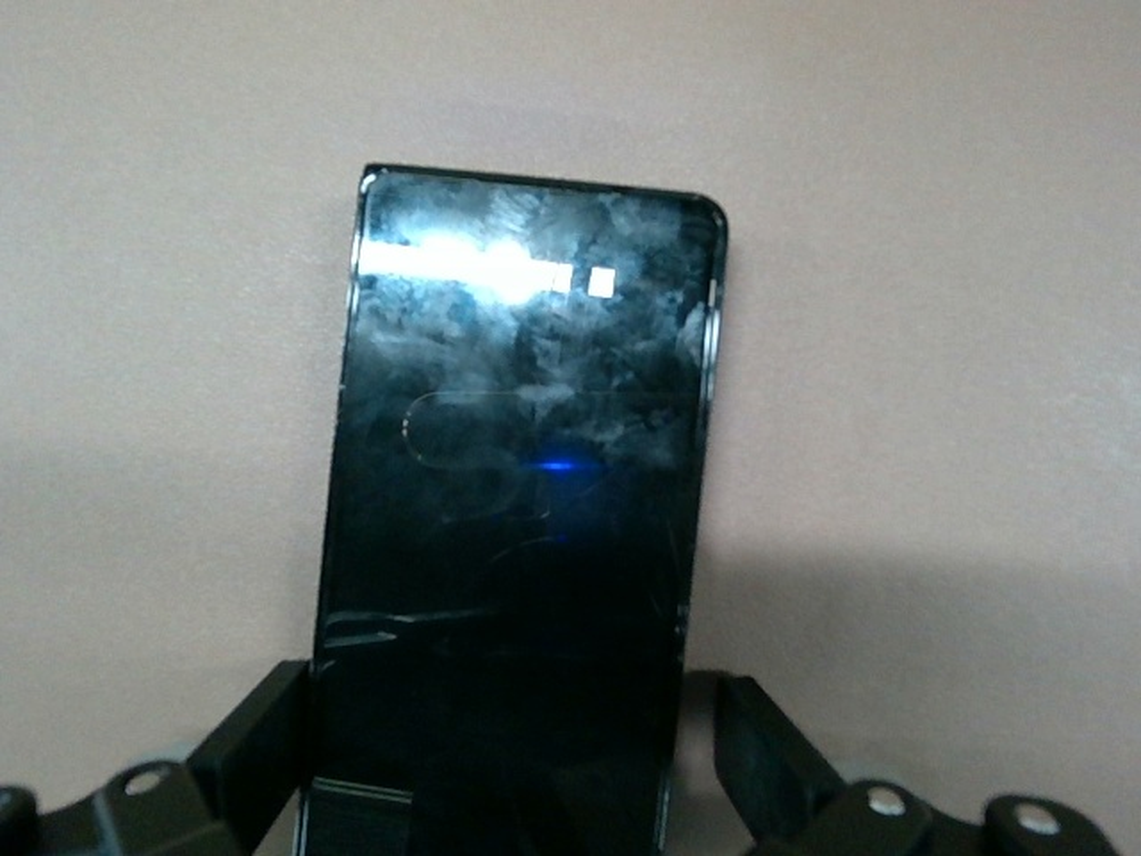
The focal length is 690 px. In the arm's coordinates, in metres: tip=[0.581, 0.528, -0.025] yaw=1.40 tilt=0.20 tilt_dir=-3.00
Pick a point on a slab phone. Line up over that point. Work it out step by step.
Slab phone: at (519, 518)
Spot straight below the gripper: (529, 681)
Offset right in the image ≈ 0.003 m
Offset up in the image ≈ 0.041 m
Image right, in the arm's axes = (cos(yaw), sin(yaw)) = (cos(1.40), sin(1.40)) = (0.170, 0.985)
Image up, in the arm's axes = (-sin(yaw), cos(yaw)) = (-0.985, 0.170)
Move = offset right × image right + offset up × image up = 0.003 × (0.170, 0.985) + 0.041 × (-0.985, 0.170) = (-0.040, 0.010) m
Goal = tip + move = (0.581, 0.528) + (-0.040, 0.010) = (0.541, 0.538) m
Length of the move = √((-0.040)² + 0.010²) = 0.041 m
Lined up to begin with (within 0.02 m)? 0.041 ≥ 0.02, so no
